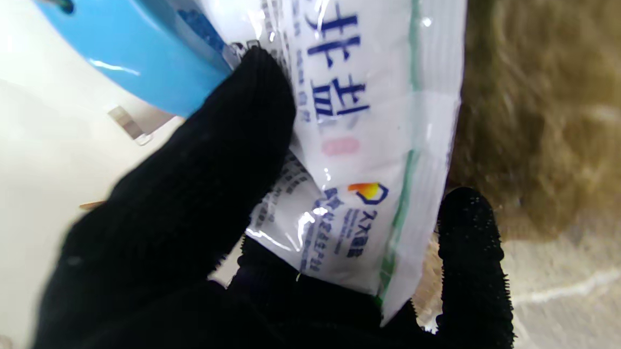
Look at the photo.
| nearer item, pixel (479, 151) vs pixel (517, 44) | pixel (517, 44) |
| pixel (478, 245) distance from lens | 97 millimeters |
| measured distance pixel (465, 86) to pixel (478, 245) | 51 millimeters |
| measured distance pixel (244, 90) to pixel (388, 217) | 46 millimeters |
| distance pixel (517, 44) to pixel (404, 87) | 28 millimeters |
